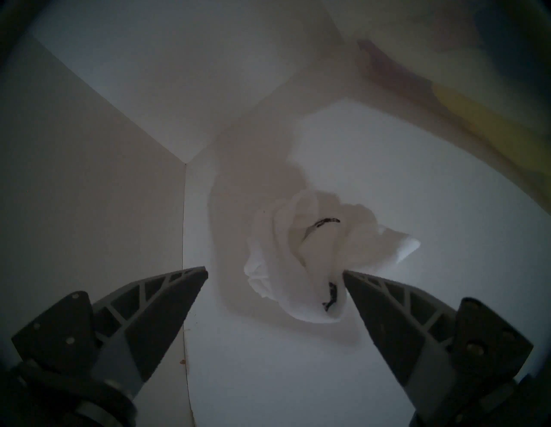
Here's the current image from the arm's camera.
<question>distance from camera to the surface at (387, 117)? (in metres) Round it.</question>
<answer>It's roughly 0.22 metres from the lens.</answer>
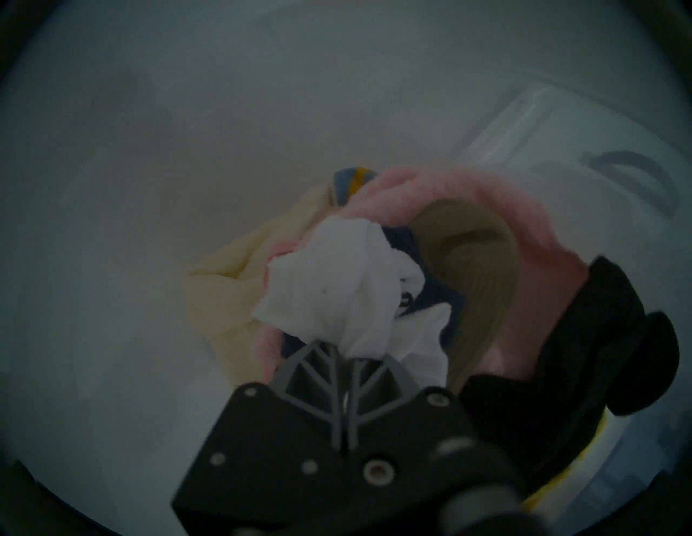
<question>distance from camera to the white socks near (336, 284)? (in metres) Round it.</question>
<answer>It's roughly 0.11 metres from the lens.</answer>
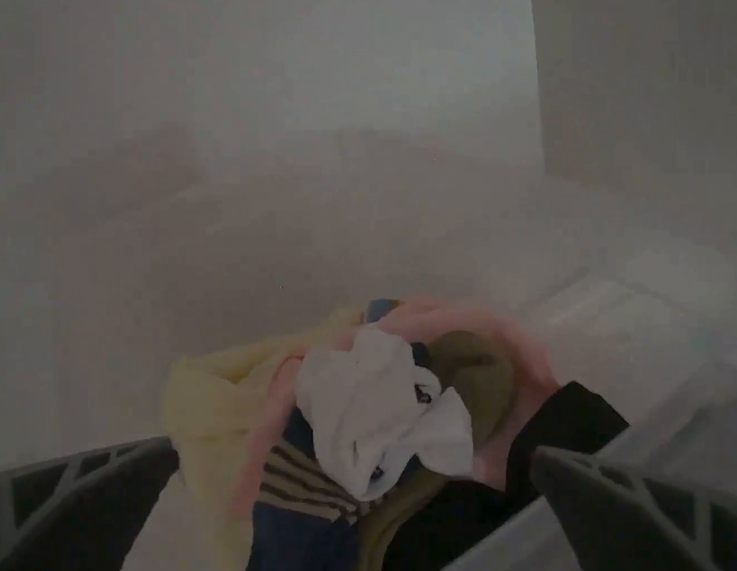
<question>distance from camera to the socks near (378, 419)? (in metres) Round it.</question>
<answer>It's roughly 0.30 metres from the lens.</answer>
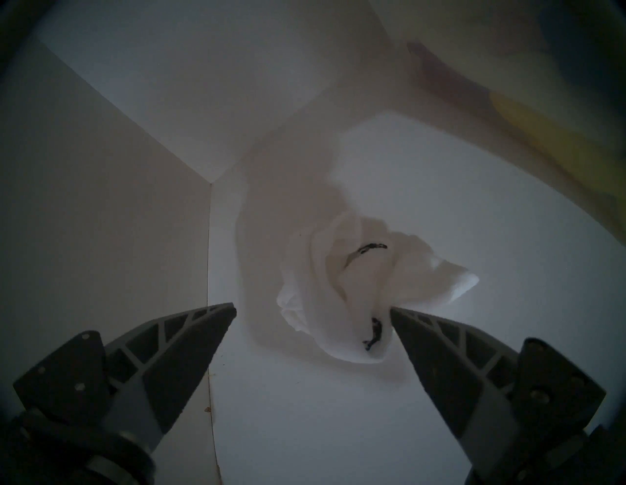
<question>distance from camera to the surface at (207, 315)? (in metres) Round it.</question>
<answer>It's roughly 0.09 metres from the lens.</answer>
